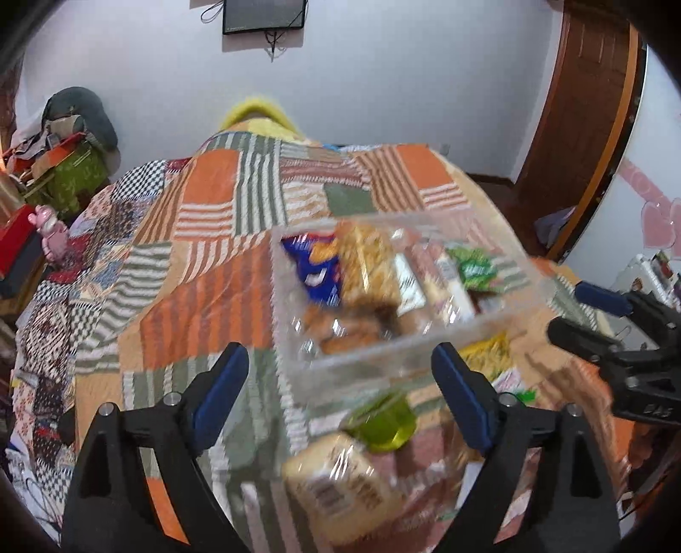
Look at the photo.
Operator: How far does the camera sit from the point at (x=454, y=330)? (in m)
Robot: 0.170 meters
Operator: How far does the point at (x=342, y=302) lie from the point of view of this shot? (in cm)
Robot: 21.8 centimeters
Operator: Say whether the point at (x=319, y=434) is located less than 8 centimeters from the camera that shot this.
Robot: No
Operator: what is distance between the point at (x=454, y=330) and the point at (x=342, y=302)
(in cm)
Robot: 9.4 centimeters
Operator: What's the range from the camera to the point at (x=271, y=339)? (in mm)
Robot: 244 millimeters
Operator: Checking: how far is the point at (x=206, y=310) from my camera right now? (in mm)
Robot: 260 millimeters
